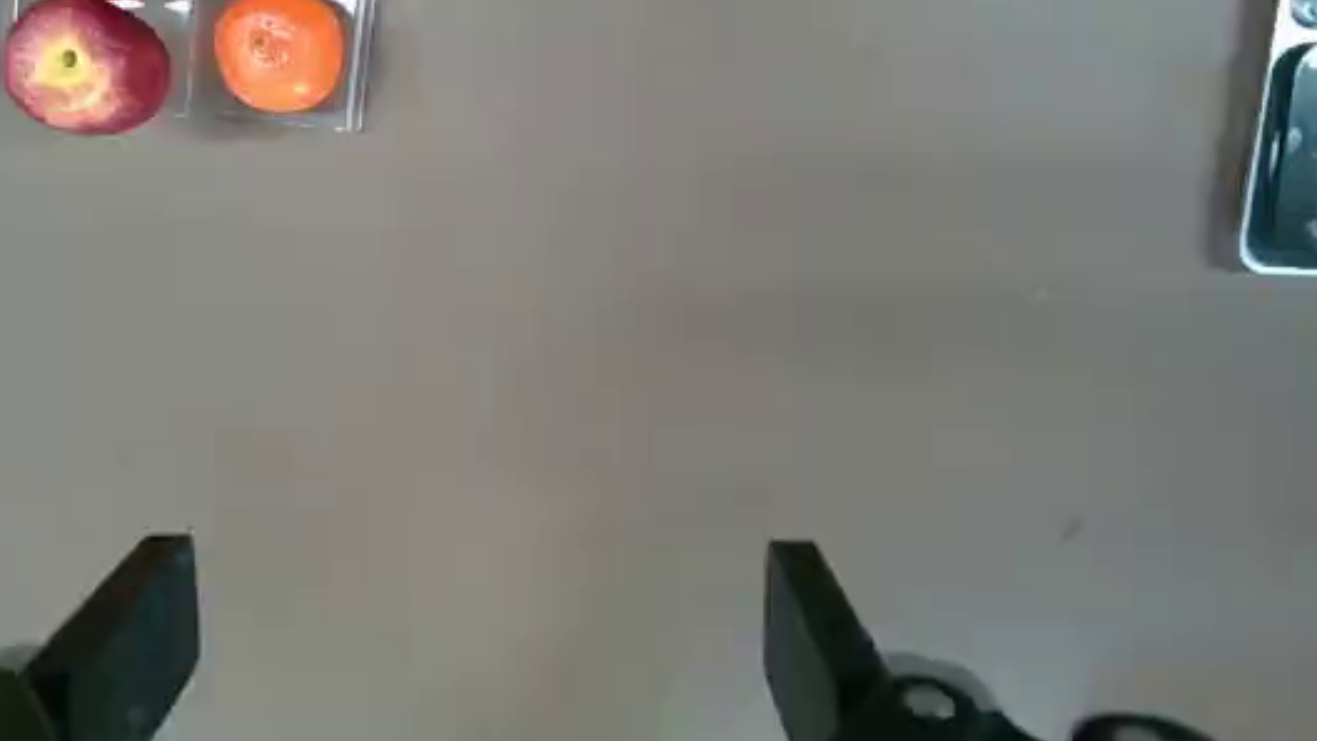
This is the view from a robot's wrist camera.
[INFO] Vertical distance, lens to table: 64.1 cm
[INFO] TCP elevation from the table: 49.7 cm
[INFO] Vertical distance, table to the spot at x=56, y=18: 11.3 cm
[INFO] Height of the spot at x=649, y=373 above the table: 0.0 cm
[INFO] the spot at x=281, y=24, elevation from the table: 7.7 cm
